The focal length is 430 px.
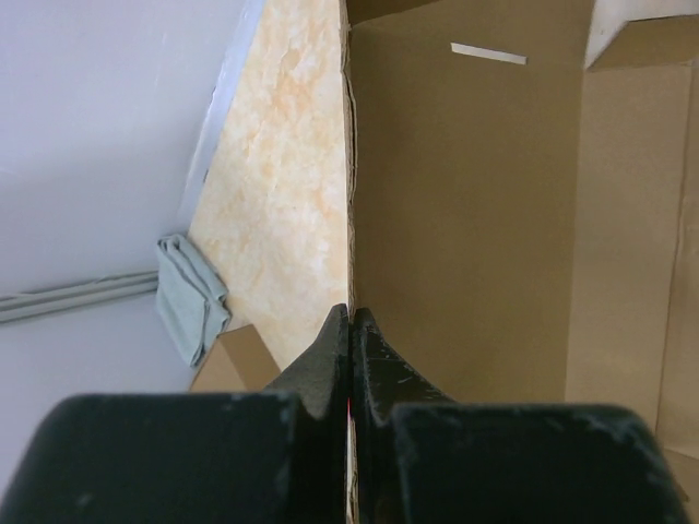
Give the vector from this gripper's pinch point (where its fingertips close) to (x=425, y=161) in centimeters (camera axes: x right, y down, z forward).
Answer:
(3.4, -6.9, 6.2)

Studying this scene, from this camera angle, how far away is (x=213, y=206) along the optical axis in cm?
66.3

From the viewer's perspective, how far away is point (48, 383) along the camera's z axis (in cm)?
62.8

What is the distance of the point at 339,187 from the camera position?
0.471 meters

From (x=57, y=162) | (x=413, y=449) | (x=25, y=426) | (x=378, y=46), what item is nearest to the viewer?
(x=413, y=449)

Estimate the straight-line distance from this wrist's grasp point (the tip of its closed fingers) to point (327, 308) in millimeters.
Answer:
373

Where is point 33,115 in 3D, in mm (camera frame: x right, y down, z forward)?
(-366, -168, 480)

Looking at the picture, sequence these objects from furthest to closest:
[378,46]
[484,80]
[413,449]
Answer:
[484,80] → [378,46] → [413,449]

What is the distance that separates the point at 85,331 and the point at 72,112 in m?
0.371

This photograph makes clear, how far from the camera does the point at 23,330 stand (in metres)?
0.659

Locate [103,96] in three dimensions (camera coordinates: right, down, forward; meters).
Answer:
(-0.305, -0.201, 0.511)

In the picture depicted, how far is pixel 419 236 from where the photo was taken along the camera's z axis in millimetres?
213

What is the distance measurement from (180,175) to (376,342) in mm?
658

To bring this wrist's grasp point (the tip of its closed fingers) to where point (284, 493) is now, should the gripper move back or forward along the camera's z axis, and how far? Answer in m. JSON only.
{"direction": "back", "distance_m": 0.117}

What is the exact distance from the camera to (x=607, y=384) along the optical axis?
0.283 m

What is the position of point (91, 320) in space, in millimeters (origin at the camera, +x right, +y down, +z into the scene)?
(-450, 98, 720)

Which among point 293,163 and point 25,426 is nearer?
point 293,163

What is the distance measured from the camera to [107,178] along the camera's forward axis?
1.980 ft

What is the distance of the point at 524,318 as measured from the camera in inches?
10.13

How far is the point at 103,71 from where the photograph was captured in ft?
1.608

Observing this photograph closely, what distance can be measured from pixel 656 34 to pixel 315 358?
0.832 ft

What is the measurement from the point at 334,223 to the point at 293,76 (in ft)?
0.579

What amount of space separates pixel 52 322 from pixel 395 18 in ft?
2.430

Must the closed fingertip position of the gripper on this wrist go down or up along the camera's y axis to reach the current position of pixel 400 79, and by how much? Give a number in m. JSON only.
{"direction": "up", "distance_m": 0.105}

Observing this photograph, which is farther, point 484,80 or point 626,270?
point 626,270

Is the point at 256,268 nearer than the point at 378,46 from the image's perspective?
No

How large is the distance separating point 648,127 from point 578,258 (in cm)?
8.4
